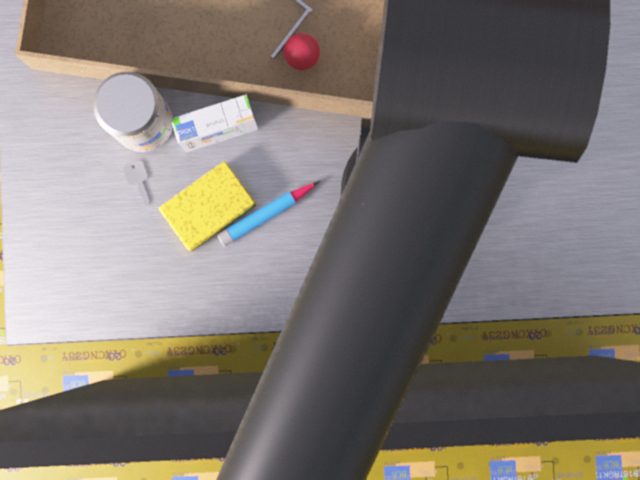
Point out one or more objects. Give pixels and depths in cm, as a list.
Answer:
- ball [301, 51]: 130.1 cm
- can [133, 111]: 121.7 cm

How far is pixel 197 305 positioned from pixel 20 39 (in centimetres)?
33.8

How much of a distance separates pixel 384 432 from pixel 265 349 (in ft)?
4.063

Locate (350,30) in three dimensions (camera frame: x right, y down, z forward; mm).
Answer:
(34, -231, 1342)

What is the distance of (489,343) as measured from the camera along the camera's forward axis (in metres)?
1.948

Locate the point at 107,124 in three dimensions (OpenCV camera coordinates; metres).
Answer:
(-0.212, -0.115, 1.216)

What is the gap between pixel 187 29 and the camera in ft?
4.404

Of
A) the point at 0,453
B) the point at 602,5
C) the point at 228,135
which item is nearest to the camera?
the point at 602,5

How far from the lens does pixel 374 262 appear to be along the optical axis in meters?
0.677

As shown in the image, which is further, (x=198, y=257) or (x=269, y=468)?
(x=198, y=257)

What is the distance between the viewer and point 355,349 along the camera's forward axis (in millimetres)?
687

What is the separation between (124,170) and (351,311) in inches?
27.50

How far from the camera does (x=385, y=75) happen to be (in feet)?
2.116

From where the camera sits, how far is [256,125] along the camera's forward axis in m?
1.309

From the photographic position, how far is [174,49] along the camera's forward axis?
134.1 centimetres

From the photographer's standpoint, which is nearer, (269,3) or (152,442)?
(152,442)

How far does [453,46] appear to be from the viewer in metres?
0.639

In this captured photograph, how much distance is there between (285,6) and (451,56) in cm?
73.0
